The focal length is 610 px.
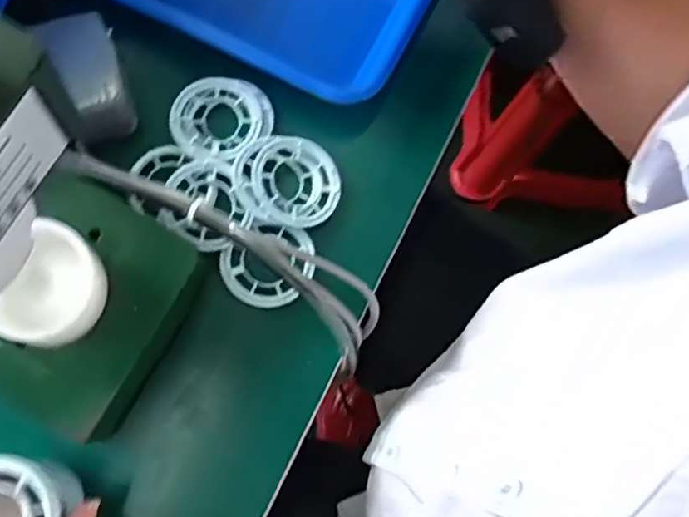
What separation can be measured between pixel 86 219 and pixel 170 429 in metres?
0.133

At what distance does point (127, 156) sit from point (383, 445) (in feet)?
0.812

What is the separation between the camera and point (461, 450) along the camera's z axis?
34.1 centimetres

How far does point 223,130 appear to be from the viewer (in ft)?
1.293

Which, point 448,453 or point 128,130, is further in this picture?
point 128,130

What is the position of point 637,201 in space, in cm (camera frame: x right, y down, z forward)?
(18.0, -3.5, 41.8)

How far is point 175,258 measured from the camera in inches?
12.92

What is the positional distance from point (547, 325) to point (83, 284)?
0.800 feet

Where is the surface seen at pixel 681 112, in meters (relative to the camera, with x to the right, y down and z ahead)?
(0.185, -0.081, 0.378)

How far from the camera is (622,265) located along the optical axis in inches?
12.59

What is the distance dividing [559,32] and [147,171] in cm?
25.4

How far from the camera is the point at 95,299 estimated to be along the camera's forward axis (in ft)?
1.001

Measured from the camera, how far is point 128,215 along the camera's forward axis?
0.331m

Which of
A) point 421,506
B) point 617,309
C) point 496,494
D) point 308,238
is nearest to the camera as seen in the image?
point 496,494

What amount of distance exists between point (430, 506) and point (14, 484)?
214 mm

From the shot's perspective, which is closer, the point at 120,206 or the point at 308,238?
the point at 120,206

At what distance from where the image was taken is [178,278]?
32.7cm

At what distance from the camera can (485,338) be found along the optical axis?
1.288 ft

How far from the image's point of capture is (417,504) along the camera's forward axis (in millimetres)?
344

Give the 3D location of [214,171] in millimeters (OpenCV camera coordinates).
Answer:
(-83, -54, 379)

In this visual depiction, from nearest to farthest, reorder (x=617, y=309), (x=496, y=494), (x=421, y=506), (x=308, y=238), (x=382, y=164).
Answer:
(x=496, y=494) < (x=617, y=309) < (x=421, y=506) < (x=308, y=238) < (x=382, y=164)

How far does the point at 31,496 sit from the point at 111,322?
9.4 cm
